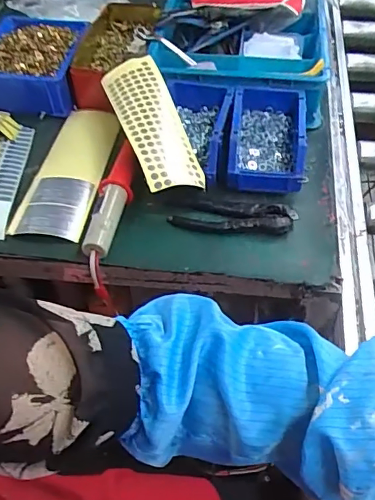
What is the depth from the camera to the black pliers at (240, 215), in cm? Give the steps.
Edge pixels: (167, 218), (294, 224)
Real size across the view ≈ 16.2 cm
Size in the image = √((294 - 167)² + (224 - 218)²) = 127 px
Focal length ≈ 490 px
Depth = focal length × real size / size in the image = 490 × 16.2 / 127 = 62.5 cm
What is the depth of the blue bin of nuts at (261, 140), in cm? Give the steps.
Edge pixels: (266, 87), (266, 193)
Real size across the view ≈ 14.7 cm
Size in the image = 193 - 87 = 106 px
Depth = focal length × real size / size in the image = 490 × 14.7 / 106 = 68.0 cm
